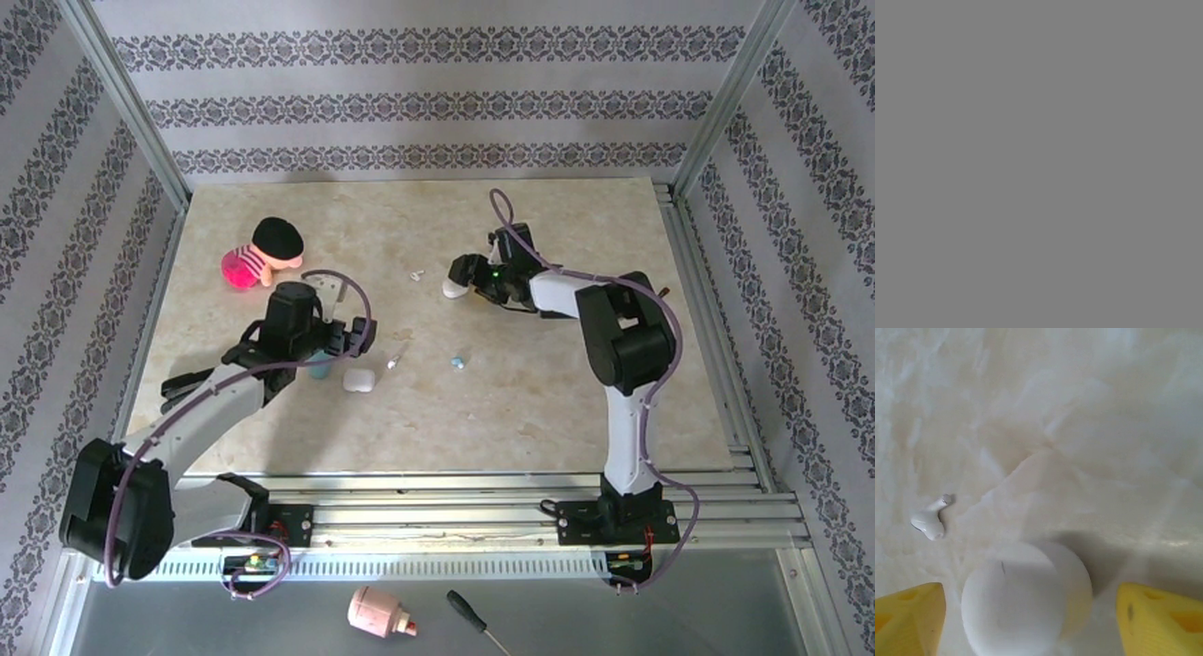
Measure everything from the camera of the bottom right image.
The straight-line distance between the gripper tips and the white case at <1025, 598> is 3 mm.
